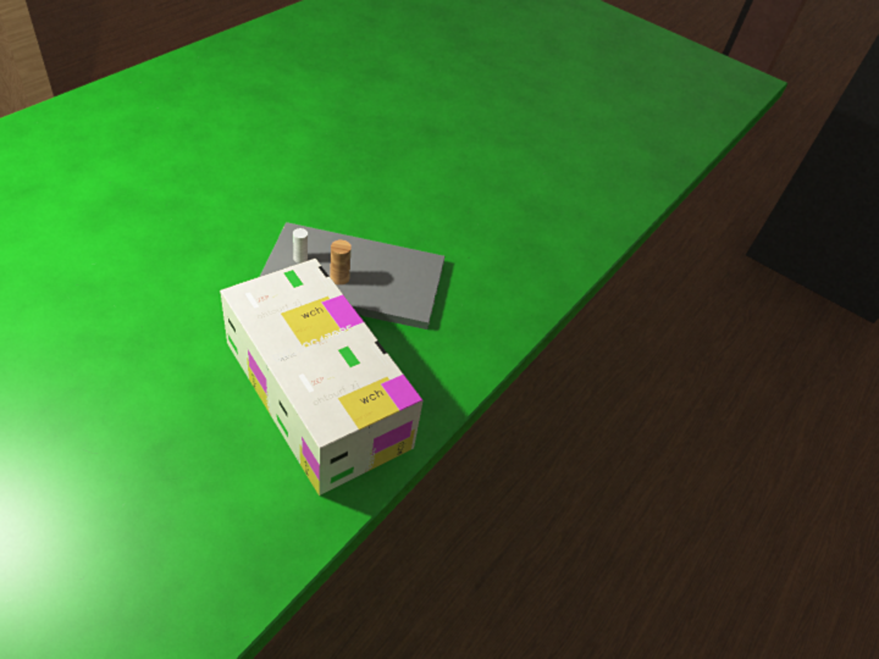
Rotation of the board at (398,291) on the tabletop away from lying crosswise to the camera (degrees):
10
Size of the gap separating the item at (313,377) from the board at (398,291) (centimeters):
0.7
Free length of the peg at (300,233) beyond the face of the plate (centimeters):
3.8
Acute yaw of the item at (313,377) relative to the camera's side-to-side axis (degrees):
56
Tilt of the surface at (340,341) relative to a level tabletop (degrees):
0
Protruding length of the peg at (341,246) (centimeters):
4.7
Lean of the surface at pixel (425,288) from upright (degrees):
90
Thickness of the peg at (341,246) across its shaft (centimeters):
2.1
